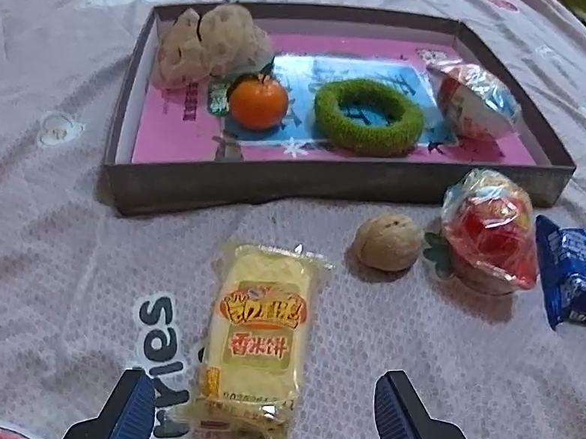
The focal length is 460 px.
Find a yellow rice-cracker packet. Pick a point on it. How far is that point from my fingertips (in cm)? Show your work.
Where the fingertips would meet: at (267, 380), depth ≈ 13.1 cm
Yellow rice-cracker packet: at (253, 373), depth ≈ 17.1 cm
Forward = object depth - fingertip depth = 17.1 - 13.1 = 4.0 cm
Right of the fingertips ≈ -0.6 cm
Down from the fingertips ≈ 0.8 cm
Straight-line distance = √(forward² + right² + down²) = √(4.0² + (-0.6)² + 0.8²) = 4.1 cm
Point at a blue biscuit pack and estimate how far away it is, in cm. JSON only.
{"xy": [577, 295], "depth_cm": 20.6}
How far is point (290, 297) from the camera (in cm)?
19.2
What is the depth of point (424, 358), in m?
0.19
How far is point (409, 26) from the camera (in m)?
0.39
